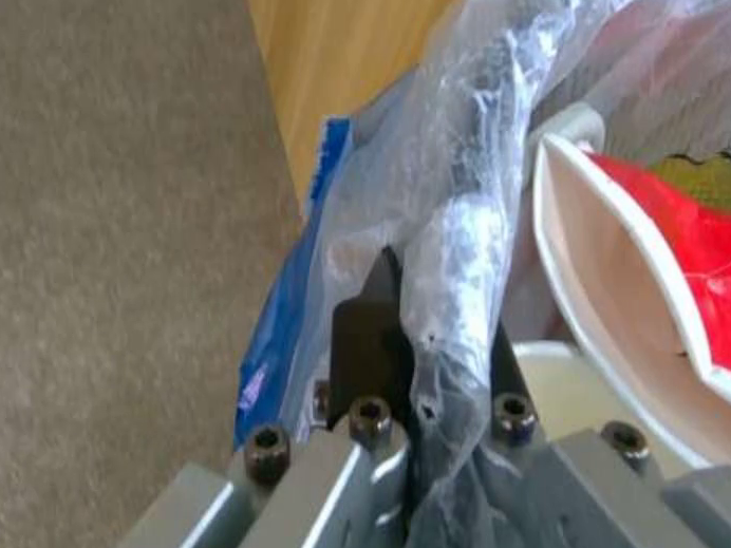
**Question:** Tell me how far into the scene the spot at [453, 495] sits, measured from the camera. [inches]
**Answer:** 3.9 inches.

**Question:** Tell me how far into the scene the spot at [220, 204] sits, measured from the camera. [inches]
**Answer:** 19.3 inches.

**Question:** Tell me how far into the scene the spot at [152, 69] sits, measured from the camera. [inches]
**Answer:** 20.3 inches.

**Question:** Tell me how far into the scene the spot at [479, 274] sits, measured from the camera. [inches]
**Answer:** 4.3 inches.

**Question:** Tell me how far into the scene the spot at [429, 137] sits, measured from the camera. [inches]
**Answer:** 5.0 inches.

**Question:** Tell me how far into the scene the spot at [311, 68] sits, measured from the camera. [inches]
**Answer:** 18.1 inches.

